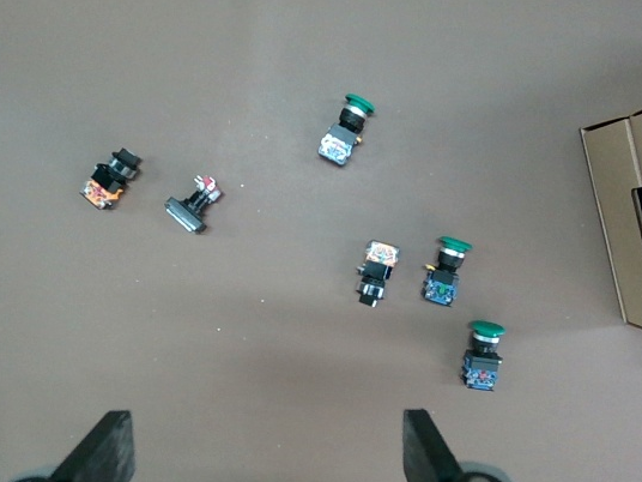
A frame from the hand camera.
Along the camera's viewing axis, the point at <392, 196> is 57.3 cm out.
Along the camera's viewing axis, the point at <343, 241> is 57.6 cm out.
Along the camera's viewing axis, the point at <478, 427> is 58.3 cm out.
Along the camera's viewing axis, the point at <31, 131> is 57.5 cm out.
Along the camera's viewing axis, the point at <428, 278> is 56.4 cm out.
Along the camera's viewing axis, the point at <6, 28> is 57.0 cm out.
